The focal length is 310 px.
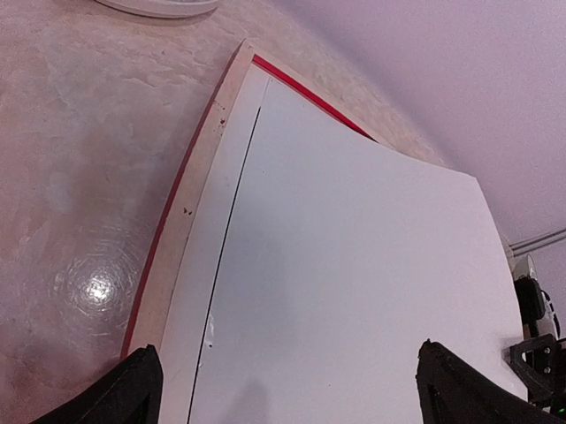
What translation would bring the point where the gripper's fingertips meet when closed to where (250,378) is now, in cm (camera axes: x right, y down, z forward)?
(-2.1, 5.0, 7.7)

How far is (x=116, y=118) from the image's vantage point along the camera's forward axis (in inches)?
7.10

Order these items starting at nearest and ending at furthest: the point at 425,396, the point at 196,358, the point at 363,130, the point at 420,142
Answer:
1. the point at 425,396
2. the point at 196,358
3. the point at 363,130
4. the point at 420,142

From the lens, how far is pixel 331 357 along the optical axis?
8.33 inches

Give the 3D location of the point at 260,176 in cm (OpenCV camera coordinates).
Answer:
(-1.8, -2.8, 23.5)

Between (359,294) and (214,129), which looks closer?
(214,129)

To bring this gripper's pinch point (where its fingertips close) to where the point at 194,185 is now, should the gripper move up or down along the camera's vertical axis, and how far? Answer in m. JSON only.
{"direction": "up", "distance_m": 0.067}

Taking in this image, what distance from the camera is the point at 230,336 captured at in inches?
6.85

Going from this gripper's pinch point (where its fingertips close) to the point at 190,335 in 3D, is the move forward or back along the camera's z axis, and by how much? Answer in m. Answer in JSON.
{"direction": "forward", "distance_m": 0.065}

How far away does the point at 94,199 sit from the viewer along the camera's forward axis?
15.6 cm

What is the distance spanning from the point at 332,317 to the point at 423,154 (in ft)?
1.167

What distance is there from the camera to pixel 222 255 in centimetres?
19.2

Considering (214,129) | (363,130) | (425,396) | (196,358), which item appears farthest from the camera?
(363,130)

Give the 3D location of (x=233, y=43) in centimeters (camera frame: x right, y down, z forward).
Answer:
(-5.0, -17.0, 28.1)

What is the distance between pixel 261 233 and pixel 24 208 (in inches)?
6.07

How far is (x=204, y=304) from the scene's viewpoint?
173mm

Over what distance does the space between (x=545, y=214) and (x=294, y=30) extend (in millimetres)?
753

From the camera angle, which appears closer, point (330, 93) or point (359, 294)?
point (359, 294)

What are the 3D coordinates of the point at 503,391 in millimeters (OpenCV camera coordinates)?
(55, 45, 56)

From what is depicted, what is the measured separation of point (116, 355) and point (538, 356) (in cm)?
35.8

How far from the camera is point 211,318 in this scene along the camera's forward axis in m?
0.171

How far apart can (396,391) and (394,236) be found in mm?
152

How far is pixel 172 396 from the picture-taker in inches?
5.55

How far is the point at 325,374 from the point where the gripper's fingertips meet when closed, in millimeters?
130

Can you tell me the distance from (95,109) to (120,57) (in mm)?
56

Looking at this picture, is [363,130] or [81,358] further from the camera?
[363,130]

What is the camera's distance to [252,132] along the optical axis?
0.248m
